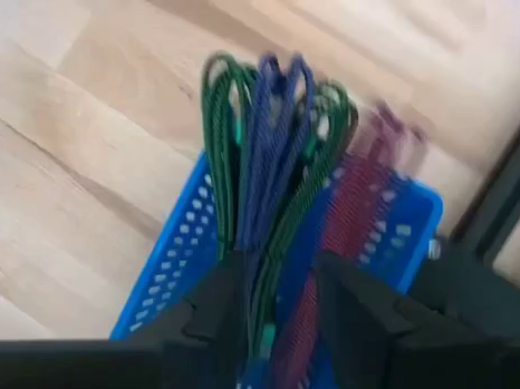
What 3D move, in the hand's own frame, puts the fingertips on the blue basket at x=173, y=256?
left: 0.048 m, then down: 0.034 m, then forward: 0.066 m
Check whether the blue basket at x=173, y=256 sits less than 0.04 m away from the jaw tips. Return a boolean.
false
